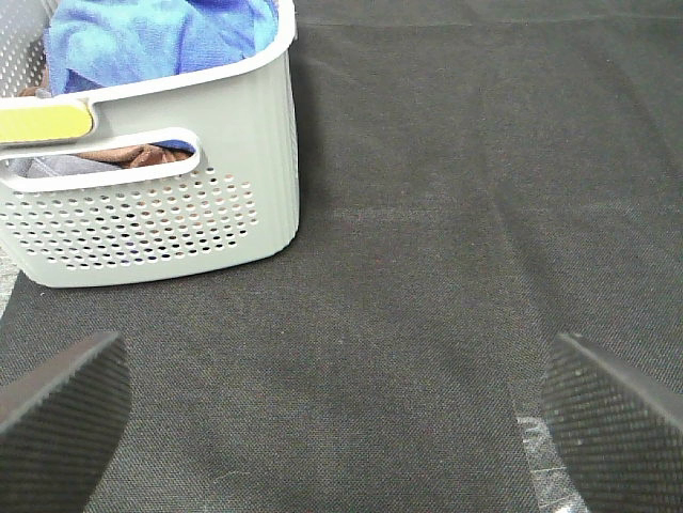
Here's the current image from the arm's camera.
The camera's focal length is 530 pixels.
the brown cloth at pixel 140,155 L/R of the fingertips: left
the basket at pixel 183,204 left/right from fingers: left 106mm
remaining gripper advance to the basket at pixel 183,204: 252mm
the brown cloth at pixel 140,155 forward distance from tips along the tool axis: 246mm
